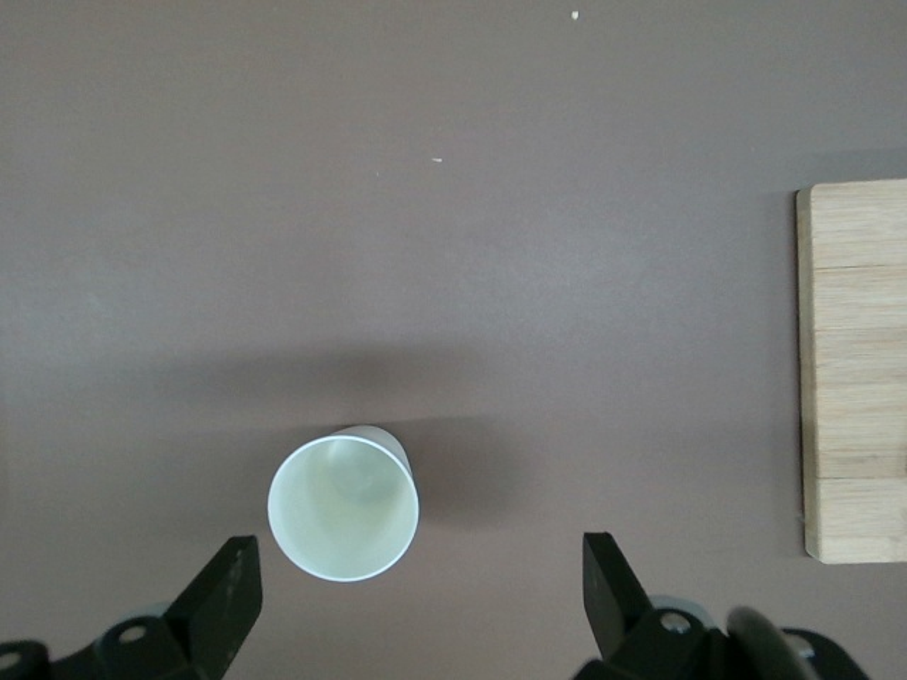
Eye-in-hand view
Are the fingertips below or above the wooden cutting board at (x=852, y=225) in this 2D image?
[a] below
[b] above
[a]
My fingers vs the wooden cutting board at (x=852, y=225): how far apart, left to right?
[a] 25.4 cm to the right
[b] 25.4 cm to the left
[a]
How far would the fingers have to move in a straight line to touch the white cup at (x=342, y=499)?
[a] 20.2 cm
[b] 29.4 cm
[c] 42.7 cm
[a]
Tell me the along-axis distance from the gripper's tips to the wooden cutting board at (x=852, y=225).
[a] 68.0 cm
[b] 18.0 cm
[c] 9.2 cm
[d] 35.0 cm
[b]
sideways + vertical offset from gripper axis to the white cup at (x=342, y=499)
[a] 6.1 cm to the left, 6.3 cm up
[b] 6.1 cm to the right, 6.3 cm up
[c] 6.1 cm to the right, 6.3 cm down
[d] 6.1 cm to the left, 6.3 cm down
[d]
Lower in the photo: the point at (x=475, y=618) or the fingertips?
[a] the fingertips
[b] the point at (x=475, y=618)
[b]
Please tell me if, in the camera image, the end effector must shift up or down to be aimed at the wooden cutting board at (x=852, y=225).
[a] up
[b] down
[a]
